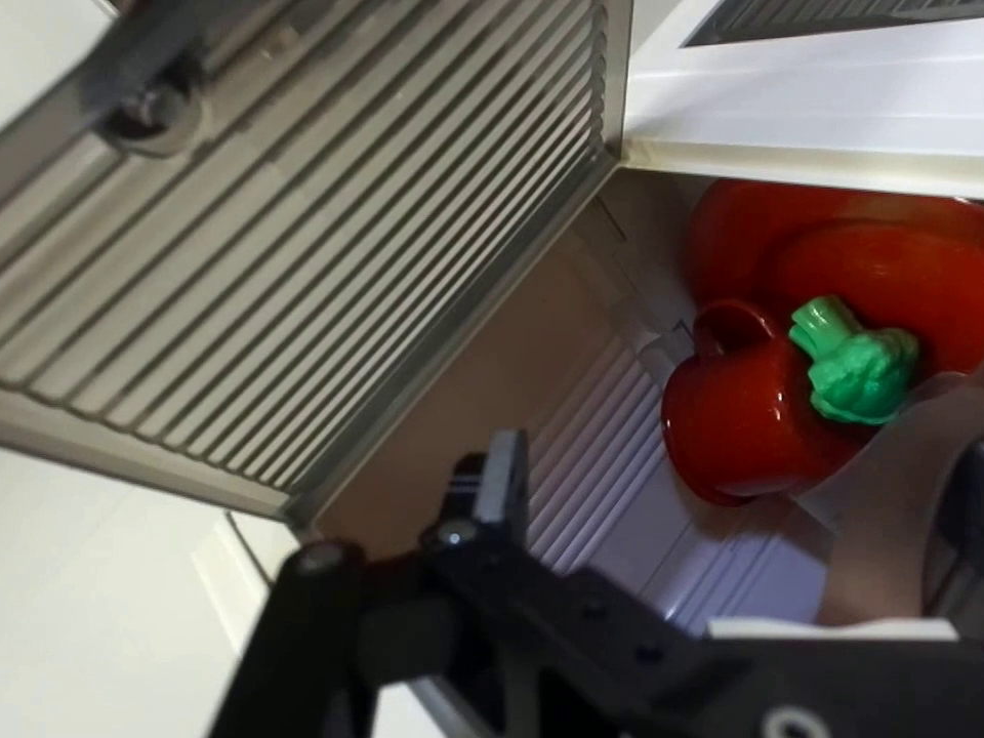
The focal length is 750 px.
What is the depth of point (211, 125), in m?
0.143
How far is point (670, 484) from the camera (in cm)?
48.3
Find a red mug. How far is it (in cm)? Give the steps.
Location: (753, 447)
Endpoints: (695, 346), (792, 488)
Span in the image = sqrt((792 - 695)**2 + (488 - 346)**2) = 172 px
Actual span ~ 9.4 cm
Depth = focal length * actual span / span in the image = 750 * 9.4 / 172 = 41.0 cm
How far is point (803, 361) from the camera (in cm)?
36.5
